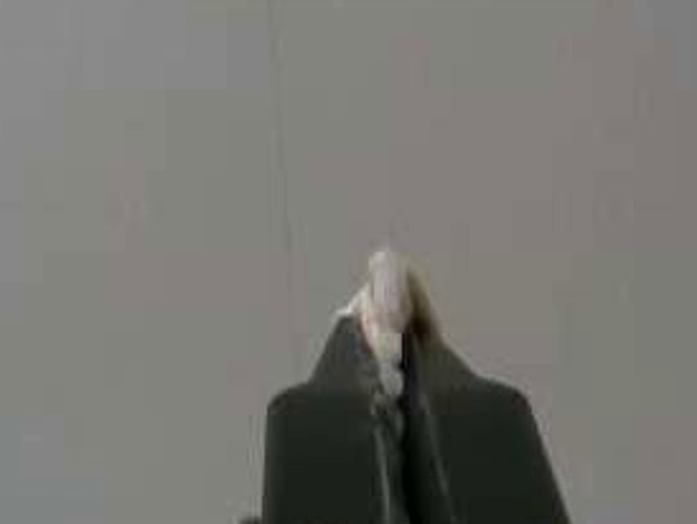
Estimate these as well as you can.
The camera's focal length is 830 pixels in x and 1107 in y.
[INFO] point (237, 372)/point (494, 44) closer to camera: point (494, 44)
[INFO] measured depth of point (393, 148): 25.9in
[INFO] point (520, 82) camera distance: 24.3in
